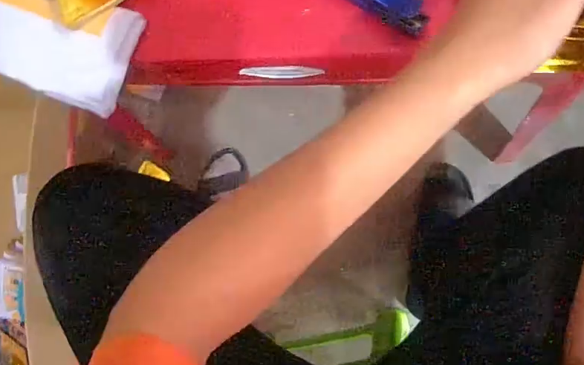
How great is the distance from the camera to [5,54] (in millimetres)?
401

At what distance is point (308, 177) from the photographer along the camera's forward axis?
22.7 centimetres

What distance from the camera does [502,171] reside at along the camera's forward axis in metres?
0.756

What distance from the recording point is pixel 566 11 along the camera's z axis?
0.198 meters

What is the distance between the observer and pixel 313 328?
0.796m

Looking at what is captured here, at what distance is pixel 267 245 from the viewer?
230 millimetres

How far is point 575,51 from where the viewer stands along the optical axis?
0.312 metres

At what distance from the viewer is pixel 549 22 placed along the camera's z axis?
201 mm

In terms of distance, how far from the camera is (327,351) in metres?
0.761
